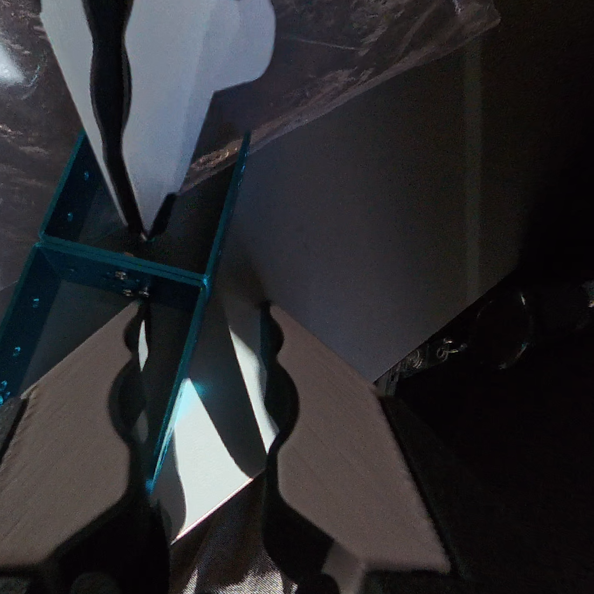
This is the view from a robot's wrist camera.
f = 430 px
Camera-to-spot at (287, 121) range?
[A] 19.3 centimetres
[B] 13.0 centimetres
[A] 19.3 centimetres
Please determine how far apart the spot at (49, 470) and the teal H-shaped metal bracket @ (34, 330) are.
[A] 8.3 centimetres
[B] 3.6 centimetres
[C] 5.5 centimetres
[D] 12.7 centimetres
[A] 8.3 centimetres
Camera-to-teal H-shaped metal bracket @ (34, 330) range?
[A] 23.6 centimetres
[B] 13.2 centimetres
[B] 13.2 centimetres
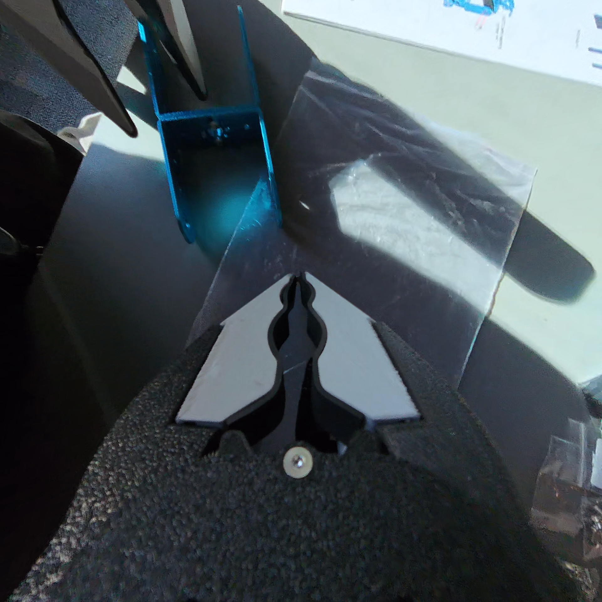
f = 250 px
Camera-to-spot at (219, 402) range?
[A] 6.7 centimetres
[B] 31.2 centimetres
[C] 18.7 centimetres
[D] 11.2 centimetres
[A] 6.7 centimetres
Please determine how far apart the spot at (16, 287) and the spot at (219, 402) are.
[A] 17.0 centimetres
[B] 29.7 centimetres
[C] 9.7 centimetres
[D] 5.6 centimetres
[A] 17.0 centimetres
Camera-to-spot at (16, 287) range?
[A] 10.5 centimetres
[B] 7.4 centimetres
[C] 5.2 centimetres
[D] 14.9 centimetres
[D] 14.9 centimetres
